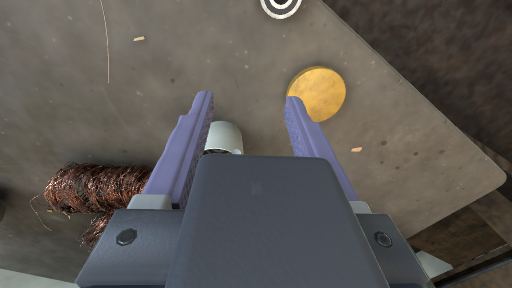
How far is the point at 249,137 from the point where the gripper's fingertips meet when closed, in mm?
106

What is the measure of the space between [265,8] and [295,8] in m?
0.025

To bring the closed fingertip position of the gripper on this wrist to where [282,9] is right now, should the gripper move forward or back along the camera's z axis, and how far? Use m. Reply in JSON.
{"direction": "forward", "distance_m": 0.019}

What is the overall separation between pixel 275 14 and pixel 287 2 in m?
0.013

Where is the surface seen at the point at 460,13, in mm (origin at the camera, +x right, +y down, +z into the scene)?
(803, -512, 871)

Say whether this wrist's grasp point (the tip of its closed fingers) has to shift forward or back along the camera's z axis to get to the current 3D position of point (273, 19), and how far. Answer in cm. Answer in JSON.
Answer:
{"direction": "forward", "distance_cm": 3.2}

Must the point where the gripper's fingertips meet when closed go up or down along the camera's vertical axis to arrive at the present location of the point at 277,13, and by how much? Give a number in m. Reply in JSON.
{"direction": "up", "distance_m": 0.080}

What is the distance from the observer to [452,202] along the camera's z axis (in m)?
0.357

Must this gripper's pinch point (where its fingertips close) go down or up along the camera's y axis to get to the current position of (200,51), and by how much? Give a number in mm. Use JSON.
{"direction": "up", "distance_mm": 58}

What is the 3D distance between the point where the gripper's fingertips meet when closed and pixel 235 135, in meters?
0.079

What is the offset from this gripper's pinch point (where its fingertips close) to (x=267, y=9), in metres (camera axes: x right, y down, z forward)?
(0.014, -0.082, 0.018)

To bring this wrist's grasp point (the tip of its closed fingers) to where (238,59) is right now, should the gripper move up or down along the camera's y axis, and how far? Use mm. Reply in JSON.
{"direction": "up", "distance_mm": 53}

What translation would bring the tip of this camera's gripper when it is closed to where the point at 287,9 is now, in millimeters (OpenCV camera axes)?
(31, -82, 19)

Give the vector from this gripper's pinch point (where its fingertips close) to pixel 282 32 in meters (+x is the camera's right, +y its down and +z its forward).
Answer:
(0.029, -0.073, 0.038)

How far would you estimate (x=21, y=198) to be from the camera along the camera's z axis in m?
0.314

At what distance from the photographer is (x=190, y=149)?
0.103 meters

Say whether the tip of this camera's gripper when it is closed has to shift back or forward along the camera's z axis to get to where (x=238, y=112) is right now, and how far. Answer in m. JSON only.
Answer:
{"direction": "forward", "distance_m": 0.084}

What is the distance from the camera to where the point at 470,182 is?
1.088 feet

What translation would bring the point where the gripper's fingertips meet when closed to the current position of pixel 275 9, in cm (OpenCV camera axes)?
(2.1, -8.2, 1.9)
